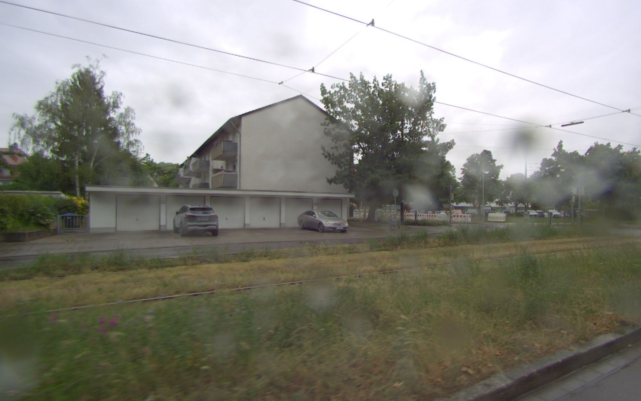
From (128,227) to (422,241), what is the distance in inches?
680

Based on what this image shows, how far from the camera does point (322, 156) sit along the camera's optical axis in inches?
1340

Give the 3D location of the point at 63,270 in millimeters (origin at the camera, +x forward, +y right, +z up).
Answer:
(8065, -5969, -1563)

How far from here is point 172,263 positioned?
9.27m

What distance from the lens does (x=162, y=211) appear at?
71.3 feet

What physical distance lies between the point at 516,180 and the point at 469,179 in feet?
103

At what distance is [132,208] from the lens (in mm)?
21148

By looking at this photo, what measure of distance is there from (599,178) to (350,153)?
3537 cm

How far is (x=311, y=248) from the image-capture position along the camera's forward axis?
1174cm

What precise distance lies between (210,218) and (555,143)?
150 feet

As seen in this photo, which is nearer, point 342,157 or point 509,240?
point 509,240

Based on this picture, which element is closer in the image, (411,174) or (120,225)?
(120,225)

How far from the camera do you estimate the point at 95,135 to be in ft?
109

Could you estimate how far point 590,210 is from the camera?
5238cm

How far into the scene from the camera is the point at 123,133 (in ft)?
123

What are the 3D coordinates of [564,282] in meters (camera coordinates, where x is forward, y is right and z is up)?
(4.75, 3.43, -1.10)

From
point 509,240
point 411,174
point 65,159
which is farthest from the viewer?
point 65,159

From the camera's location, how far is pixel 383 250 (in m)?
11.9

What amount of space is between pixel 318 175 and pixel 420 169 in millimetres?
10655

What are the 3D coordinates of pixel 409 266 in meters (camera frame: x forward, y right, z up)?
(8.77, 2.30, -1.63)

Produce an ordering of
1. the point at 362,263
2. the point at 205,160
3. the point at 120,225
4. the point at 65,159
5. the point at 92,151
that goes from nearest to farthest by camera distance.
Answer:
the point at 362,263, the point at 120,225, the point at 65,159, the point at 92,151, the point at 205,160

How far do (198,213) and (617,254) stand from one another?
53.6ft

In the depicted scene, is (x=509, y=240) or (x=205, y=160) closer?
(x=509, y=240)
